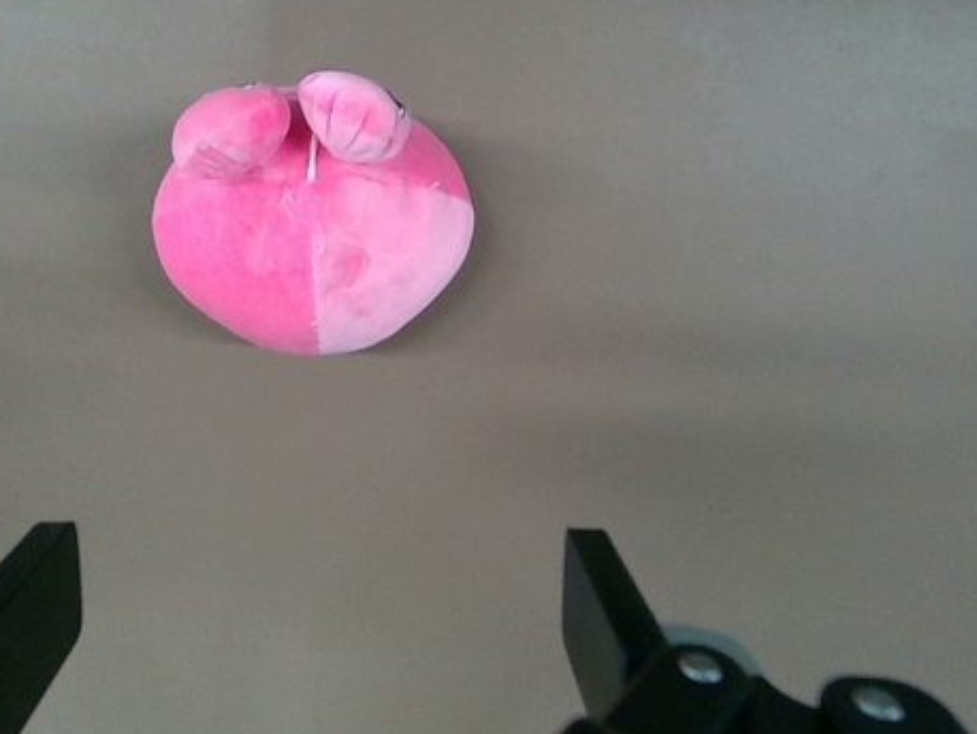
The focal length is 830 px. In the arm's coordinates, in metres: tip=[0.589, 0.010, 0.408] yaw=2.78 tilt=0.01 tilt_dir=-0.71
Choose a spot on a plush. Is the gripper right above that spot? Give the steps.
Plush: pixel (310, 212)
Where the gripper would land: (366, 297)
Gap right in the image ≈ -0.027 m
Gap up in the image ≈ 0.049 m
Image right, in the arm's axes = (cos(yaw), sin(yaw)) = (cos(2.78), sin(2.78)) = (-0.935, 0.354)
Image up, in the arm's axes = (-sin(yaw), cos(yaw)) = (-0.354, -0.935)
Move = gap right * image right + gap up * image up = -0.027 * (-0.935, 0.354) + 0.049 * (-0.354, -0.935) = (0.008, -0.055) m
New position = tip + move = (0.589, 0.010) + (0.008, -0.055) = (0.597, -0.045) m
Length of the move = sqrt(0.008^2 + (-0.055)^2) = 0.056 m
Lined up (within 0.02 m)? 0.056 >= 0.02, so no
